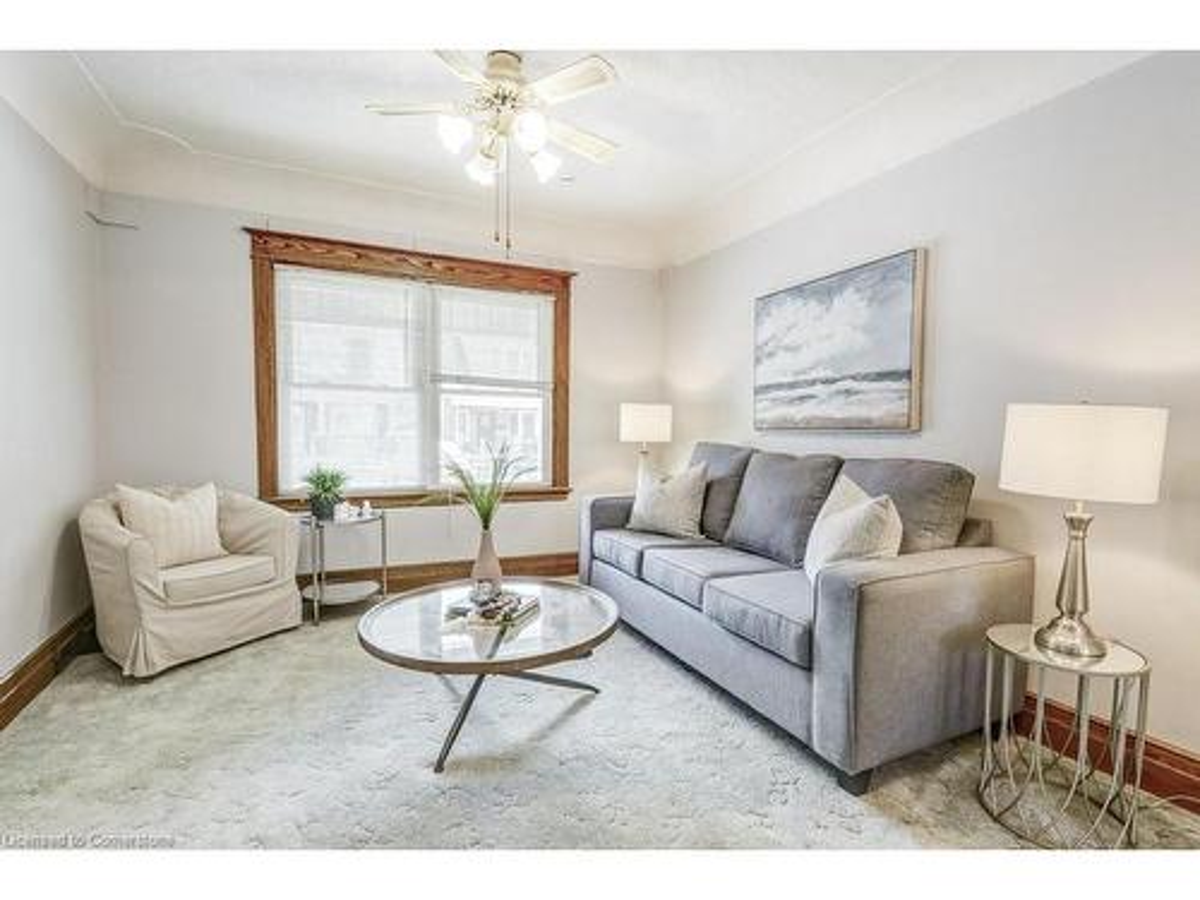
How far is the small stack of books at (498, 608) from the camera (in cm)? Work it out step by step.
Edges: (445, 619), (539, 603)
True span ≈ 35.7 cm
Apparent span = √((539 − 445)² + (619 − 603)²) = 95 px
Focal length ≈ 580 px
Distance from the camera = focal length × true span / apparent span = 580 × 35.7 / 95 = 218.0 cm
